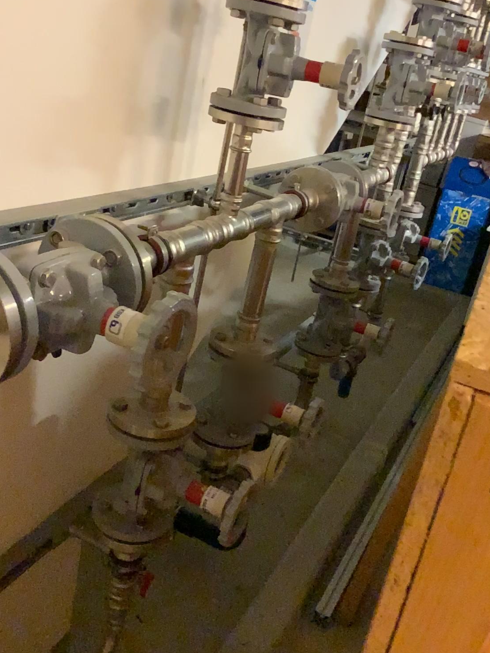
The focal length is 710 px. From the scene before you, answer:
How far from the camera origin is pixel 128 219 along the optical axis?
119cm

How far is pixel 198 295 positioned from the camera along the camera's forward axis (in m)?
1.70

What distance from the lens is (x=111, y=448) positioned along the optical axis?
5.32ft

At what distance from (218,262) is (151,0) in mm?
781

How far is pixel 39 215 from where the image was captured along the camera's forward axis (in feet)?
3.54

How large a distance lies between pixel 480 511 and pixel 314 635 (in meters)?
1.85

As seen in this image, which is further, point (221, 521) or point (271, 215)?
point (221, 521)

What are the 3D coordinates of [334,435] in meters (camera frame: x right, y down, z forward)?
(0.39, 0.47, 3.07)

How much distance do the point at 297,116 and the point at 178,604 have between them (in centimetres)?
148

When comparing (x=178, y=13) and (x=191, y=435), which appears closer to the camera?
(x=178, y=13)

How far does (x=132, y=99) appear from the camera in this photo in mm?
1262

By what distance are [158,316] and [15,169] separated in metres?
0.38

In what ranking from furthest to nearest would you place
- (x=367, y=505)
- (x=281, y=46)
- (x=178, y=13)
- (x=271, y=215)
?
(x=367, y=505), (x=271, y=215), (x=178, y=13), (x=281, y=46)

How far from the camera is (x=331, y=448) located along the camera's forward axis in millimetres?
2986

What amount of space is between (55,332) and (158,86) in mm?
679

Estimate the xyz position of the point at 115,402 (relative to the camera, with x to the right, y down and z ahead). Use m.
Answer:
(-0.26, 0.15, 1.45)

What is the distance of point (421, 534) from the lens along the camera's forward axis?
0.46m

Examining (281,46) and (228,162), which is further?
(228,162)

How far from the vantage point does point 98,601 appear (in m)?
1.60

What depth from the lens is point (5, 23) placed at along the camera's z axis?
94 cm

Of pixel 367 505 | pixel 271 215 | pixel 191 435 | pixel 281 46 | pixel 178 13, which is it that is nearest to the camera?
pixel 281 46

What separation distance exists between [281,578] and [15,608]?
0.87 m

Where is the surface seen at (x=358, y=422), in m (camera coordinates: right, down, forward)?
(0.50, 0.42, 3.13)
